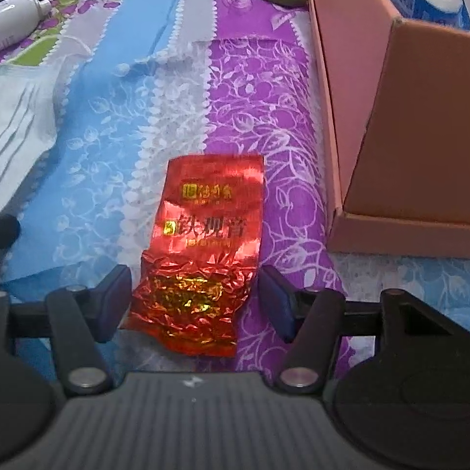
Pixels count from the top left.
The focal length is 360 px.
Q1. width of the red snack wrapper? Use mm. Leave out the unit.
A1. 47

Q2. Checking: how far is the orange box from my camera right now? Use mm. Leave out the unit.
A2. 100

